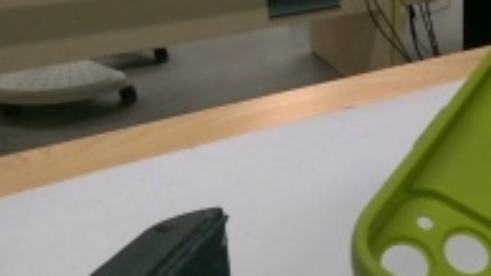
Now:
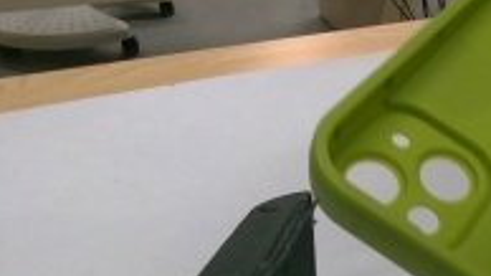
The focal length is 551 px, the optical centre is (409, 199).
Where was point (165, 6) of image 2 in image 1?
[160, 52]
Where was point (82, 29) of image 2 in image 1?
[80, 81]
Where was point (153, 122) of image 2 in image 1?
[177, 188]
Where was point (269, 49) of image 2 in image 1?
[277, 102]
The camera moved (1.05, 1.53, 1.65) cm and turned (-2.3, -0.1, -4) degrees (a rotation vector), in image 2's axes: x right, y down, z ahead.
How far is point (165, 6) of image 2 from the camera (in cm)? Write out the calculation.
Same point in image 1: (160, 52)
Lens distortion: small
Without the rotation = (160, 52) rotated by (2.3, 0.1, 4) degrees = (170, 11)
Disparity in x = 170 - 165 = 5 px, too small to triangulate
Depth: about 196.3 cm
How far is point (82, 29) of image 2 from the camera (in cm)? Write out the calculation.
Same point in image 1: (80, 81)
Lens distortion: small
Without the rotation = (80, 81) rotated by (2.3, 0.1, 4) degrees = (88, 35)
Disparity in x = 88 - 82 = 6 px, too small to triangulate
Depth: about 160.0 cm
